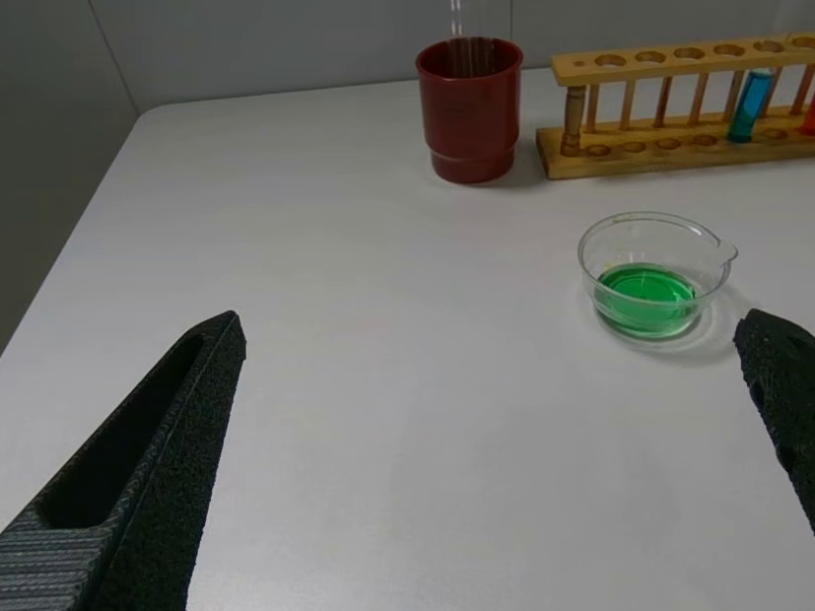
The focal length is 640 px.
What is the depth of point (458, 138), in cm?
48.7
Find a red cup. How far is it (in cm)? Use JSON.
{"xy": [470, 101], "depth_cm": 46.3}
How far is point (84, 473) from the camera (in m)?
0.081
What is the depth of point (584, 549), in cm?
29.4
